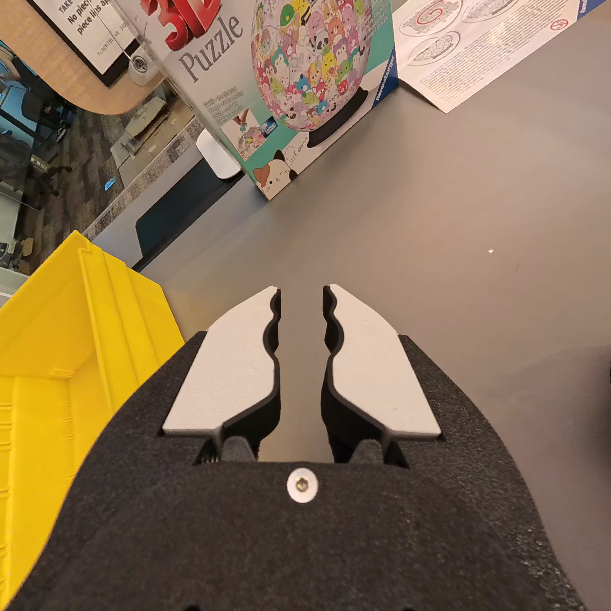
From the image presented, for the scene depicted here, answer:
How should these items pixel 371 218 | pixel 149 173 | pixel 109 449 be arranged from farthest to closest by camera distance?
pixel 149 173 → pixel 371 218 → pixel 109 449

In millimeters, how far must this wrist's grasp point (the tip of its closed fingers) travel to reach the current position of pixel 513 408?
142

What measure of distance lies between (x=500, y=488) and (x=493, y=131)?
27.5 centimetres

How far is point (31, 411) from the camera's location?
0.29 meters

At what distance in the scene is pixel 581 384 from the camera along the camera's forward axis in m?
0.14

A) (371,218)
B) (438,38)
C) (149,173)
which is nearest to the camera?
(371,218)

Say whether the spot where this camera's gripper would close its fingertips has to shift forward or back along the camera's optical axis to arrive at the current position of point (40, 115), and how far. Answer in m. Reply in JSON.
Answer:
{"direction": "forward", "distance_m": 3.624}

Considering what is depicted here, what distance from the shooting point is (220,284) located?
294 mm

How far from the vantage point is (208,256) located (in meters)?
0.32

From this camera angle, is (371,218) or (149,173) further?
(149,173)

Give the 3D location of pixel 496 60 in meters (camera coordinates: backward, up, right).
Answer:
(-0.240, 0.230, 0.179)

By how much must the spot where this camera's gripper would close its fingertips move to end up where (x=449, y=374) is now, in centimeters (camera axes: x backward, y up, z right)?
(-2.7, -5.5, 9.7)

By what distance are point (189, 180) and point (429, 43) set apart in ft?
1.16

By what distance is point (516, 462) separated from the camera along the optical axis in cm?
14.3

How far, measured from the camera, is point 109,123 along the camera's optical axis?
10.731 feet

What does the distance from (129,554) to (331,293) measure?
0.10m

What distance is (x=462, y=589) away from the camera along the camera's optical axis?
0.126 ft

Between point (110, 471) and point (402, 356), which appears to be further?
point (402, 356)

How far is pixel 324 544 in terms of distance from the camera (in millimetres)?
42

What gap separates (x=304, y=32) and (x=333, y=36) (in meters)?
0.03

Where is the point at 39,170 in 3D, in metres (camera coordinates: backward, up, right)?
(-3.441, 1.813, -3.573)

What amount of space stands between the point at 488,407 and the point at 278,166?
0.29 meters

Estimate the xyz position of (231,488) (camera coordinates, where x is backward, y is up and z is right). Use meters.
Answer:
(-0.049, -0.035, -0.014)

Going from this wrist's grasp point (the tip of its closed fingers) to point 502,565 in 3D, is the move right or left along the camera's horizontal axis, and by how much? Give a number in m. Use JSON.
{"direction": "right", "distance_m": 0.032}

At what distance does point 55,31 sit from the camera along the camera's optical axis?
216mm

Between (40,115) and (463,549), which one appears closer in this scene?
(463,549)

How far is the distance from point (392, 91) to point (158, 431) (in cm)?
37.4
